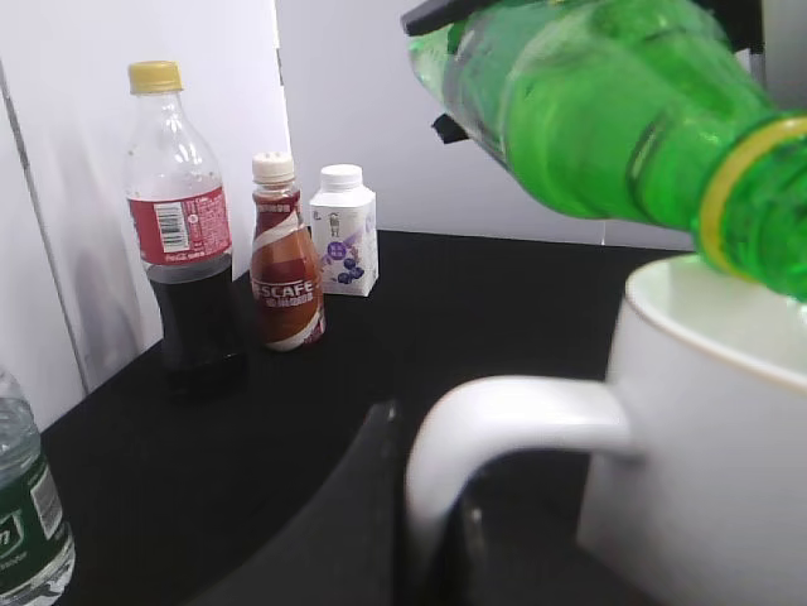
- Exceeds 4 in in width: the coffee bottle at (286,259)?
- nope
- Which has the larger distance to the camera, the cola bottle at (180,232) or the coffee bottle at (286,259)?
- the coffee bottle
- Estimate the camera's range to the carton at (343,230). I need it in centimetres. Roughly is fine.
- The camera is 63 cm from the carton at (343,230).
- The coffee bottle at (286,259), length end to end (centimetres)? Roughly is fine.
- I'd guess 17 cm.
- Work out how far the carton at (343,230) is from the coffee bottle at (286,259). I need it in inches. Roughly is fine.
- 5 in
